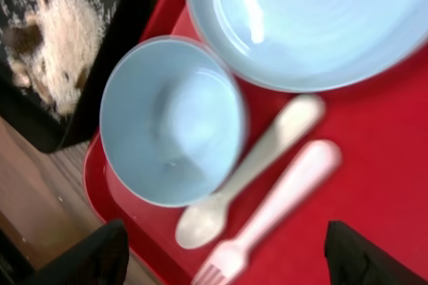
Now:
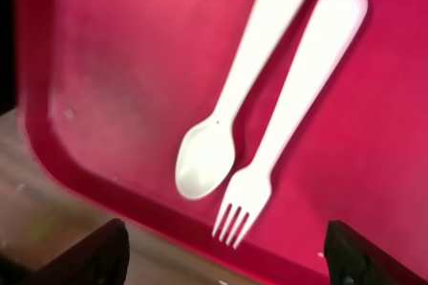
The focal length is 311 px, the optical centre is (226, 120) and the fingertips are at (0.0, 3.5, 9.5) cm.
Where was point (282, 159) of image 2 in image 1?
[261, 245]
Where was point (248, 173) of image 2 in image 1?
[232, 246]
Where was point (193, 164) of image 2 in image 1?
[193, 224]
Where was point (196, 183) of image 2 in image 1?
[190, 236]
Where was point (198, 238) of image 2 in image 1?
[179, 283]
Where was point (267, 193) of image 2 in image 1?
[243, 266]
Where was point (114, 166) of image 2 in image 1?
[136, 207]
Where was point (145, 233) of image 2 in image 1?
[140, 267]
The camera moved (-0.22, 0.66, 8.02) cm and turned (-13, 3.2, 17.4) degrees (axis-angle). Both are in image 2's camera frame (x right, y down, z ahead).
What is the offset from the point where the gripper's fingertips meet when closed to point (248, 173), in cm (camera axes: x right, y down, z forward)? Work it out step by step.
Match in image 1: (232, 246)
Lens distortion: small, but the shift is too small to rely on once the turn is undone
Depth ≈ 18.2 cm
Right of the camera = (x - centre x) * depth / focal length = (248 - 226) * 18.2 / 311 = 1.3 cm
Down from the camera = (y - centre y) * depth / focal length = (173 - 120) * 18.2 / 311 = 3.1 cm
From the fingertips = (right, down, depth) - fingertips = (1.3, 3.1, 18.2) - (0.0, 3.5, 9.5) = (1.3, -0.4, 8.7) cm
Between the fingers? no
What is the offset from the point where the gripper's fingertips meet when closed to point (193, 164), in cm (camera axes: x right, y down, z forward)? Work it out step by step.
Match in image 1: (193, 224)
Lens distortion: small
Without the rotation = (193, 224) rotated by (13, -3.2, -17.4) degrees = (198, 159)
Parallax in x = 198 - 193 = 5 px, too small to triangulate
Depth ≈ 18.8 cm
Right of the camera = (x - centre x) * depth / focal length = (193 - 226) * 18.8 / 311 = -2.0 cm
Down from the camera = (y - centre y) * depth / focal length = (164 - 120) * 18.8 / 311 = 2.7 cm
From the fingertips = (right, down, depth) - fingertips = (-2.0, 2.7, 18.8) - (0.0, 3.5, 9.5) = (-2.0, -0.8, 9.3) cm
Between the fingers? no
